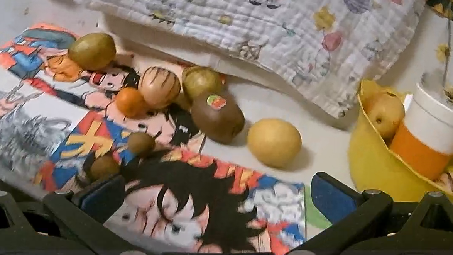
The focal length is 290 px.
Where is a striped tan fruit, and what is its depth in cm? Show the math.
Location: (159, 81)
Endpoints: (147, 68), (171, 103)
Size in the image = sqrt((171 - 147)**2 + (103 - 68)**2) = 42 px
Real size ~ 5.3 cm
Distance from the camera = focal length * real size / size in the image = 290 * 5.3 / 42 = 36.6 cm
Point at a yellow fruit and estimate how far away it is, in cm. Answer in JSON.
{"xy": [385, 114], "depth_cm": 30.8}
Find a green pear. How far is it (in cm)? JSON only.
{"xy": [92, 50], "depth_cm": 37.3}
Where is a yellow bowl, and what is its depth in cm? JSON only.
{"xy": [369, 167], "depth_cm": 28.6}
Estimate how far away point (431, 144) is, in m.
0.246
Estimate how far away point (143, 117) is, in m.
0.350
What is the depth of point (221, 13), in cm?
36.1
